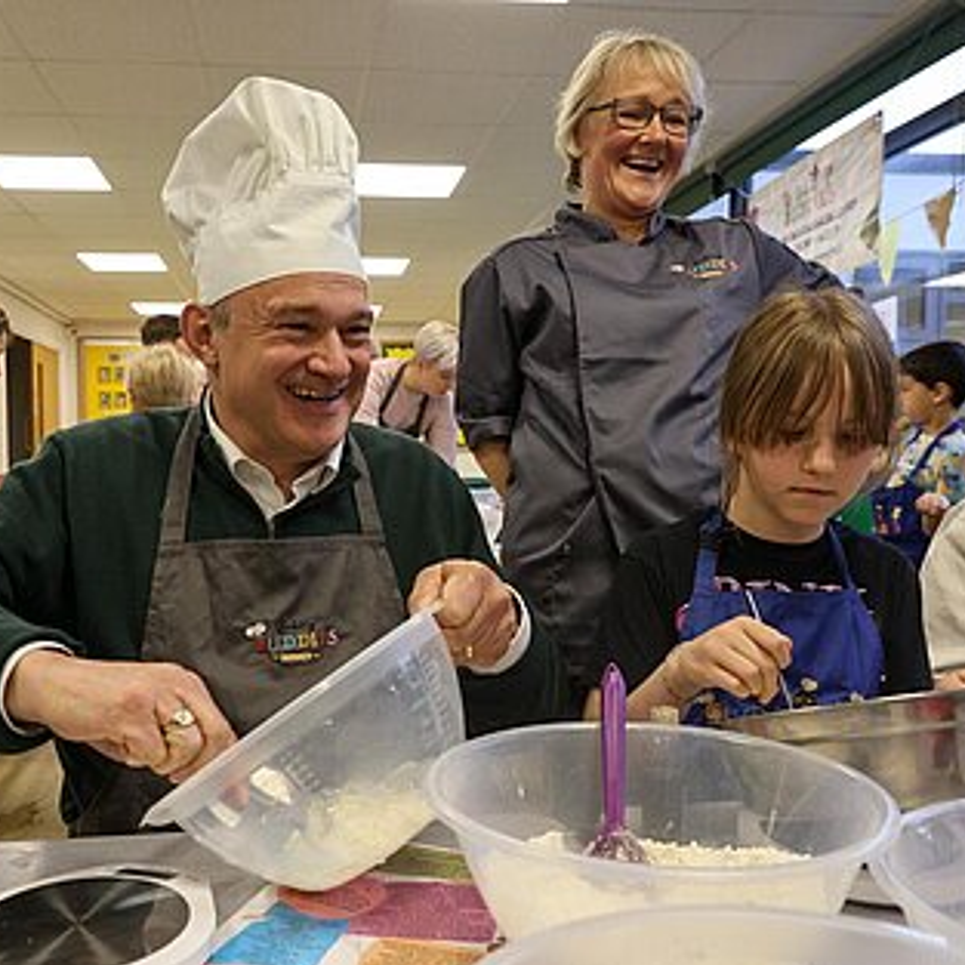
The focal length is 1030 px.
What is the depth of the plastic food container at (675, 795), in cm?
66.7
